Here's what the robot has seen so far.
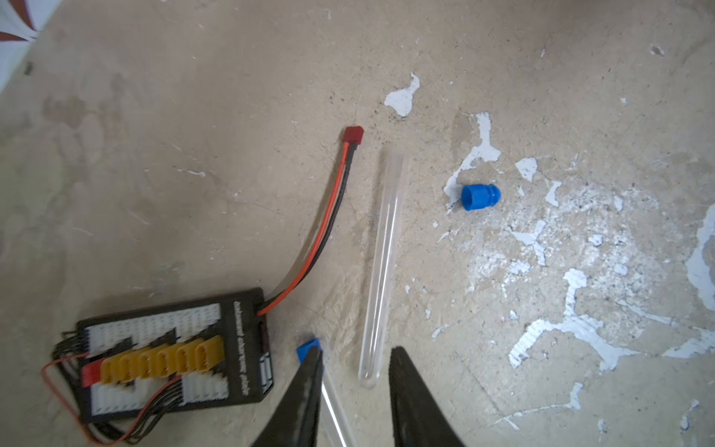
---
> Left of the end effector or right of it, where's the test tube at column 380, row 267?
For the test tube at column 380, row 267, it's right.
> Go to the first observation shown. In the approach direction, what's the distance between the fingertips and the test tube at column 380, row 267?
About 3.2 inches along the axis.
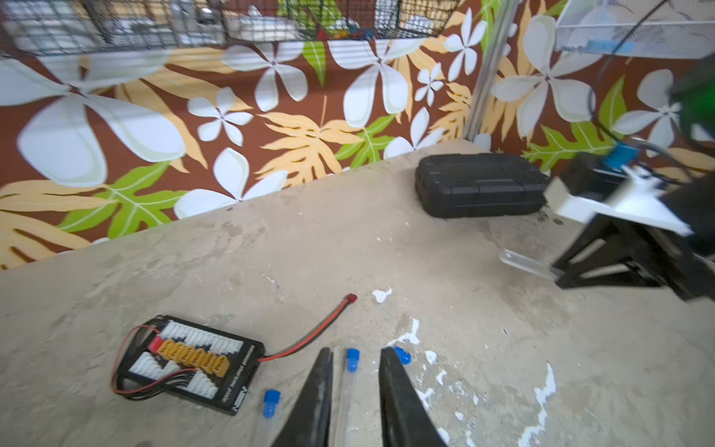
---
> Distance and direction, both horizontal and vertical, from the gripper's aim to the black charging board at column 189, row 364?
7.2 inches to the left and 6.6 inches down should do it.
